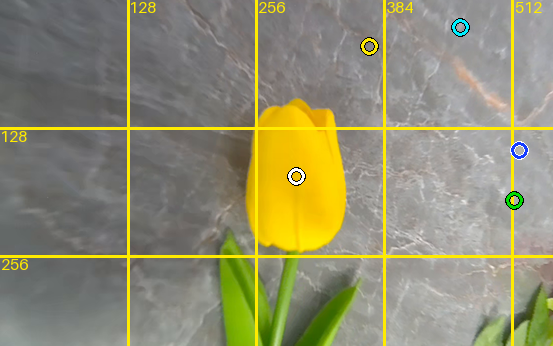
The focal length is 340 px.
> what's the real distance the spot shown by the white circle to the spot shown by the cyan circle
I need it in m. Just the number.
0.127
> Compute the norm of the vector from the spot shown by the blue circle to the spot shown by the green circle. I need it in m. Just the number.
0.032
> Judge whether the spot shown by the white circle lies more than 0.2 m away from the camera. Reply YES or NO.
NO
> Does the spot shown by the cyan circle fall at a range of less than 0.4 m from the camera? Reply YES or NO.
YES
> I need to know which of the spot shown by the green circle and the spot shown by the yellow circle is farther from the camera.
spot shown by the green circle
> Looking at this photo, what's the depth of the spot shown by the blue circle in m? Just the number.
0.199
